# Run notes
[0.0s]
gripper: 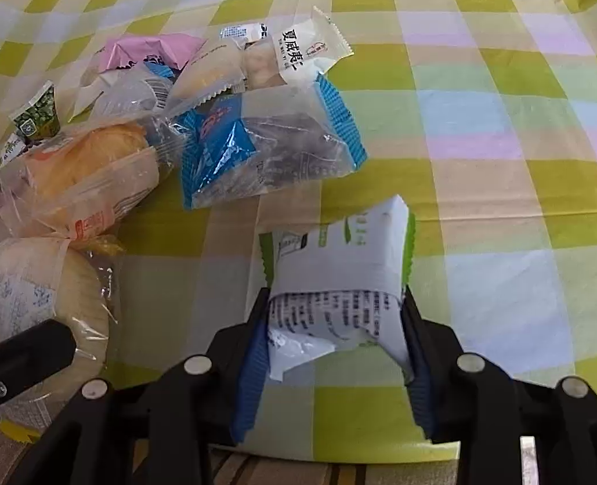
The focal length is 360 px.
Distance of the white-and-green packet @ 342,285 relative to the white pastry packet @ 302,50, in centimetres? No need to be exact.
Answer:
16
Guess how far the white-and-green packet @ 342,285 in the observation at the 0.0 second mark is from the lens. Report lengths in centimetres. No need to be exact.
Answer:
10
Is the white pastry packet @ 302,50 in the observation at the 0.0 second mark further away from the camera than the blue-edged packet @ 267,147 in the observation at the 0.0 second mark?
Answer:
Yes
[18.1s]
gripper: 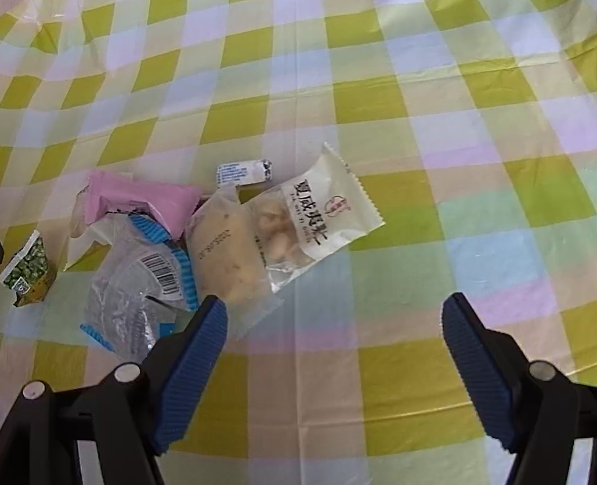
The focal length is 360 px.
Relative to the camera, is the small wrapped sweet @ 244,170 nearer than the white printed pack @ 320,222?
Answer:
No
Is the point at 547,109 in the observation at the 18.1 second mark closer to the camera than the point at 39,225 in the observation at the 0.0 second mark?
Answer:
No
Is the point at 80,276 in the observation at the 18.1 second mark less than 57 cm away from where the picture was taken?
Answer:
Yes
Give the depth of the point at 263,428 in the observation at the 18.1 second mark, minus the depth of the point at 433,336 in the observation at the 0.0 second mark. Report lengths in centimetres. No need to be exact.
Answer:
7
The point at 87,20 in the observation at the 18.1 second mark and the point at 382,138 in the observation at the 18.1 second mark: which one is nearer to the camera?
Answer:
point at 382,138 in the observation at the 18.1 second mark
